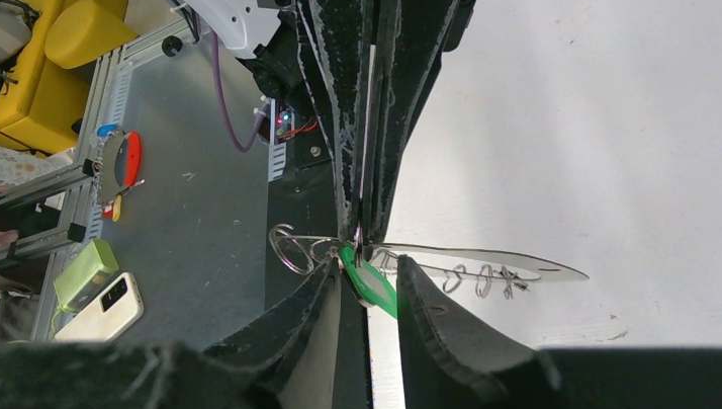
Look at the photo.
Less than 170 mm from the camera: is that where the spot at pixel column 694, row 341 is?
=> No.
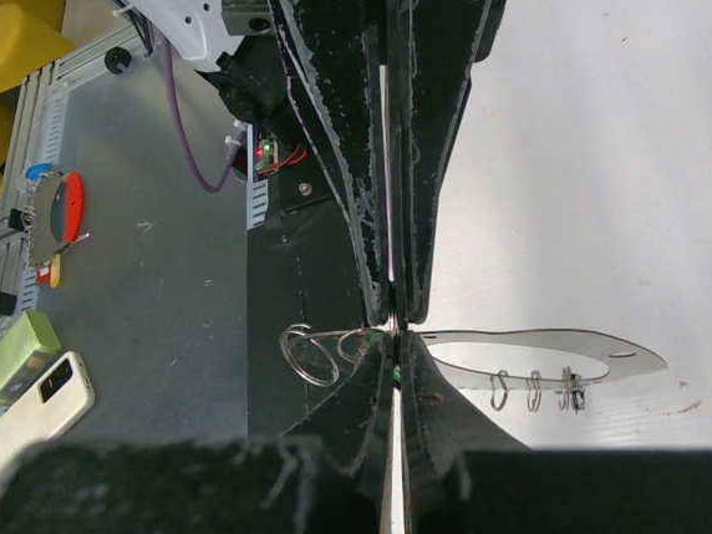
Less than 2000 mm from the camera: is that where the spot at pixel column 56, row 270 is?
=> Yes.
